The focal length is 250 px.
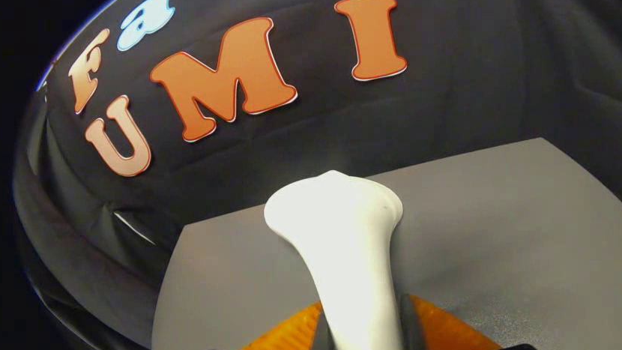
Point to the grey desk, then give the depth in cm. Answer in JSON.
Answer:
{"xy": [519, 238], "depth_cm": 14.8}

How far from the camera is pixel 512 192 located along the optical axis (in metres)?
0.191

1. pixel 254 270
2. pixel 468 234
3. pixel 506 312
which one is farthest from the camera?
pixel 254 270

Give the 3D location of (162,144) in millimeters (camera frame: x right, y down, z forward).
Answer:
(-512, -134, 722)

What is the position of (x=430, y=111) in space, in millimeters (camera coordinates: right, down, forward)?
(410, -275, 779)

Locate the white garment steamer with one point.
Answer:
(351, 268)

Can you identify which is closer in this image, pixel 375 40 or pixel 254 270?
pixel 254 270

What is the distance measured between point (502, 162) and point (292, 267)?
0.920 feet

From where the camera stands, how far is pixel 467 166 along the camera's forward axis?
0.249m

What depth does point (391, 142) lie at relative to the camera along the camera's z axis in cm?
83.6

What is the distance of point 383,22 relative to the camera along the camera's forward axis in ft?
1.966

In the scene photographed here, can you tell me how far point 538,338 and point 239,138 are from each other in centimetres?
82.8

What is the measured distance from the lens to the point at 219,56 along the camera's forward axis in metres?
0.604

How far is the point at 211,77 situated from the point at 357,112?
0.479m

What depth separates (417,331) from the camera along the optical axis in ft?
0.263

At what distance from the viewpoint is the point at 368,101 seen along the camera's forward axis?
0.746 metres

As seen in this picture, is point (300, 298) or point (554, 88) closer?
point (300, 298)

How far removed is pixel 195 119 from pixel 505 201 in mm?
796

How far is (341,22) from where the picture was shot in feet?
1.952
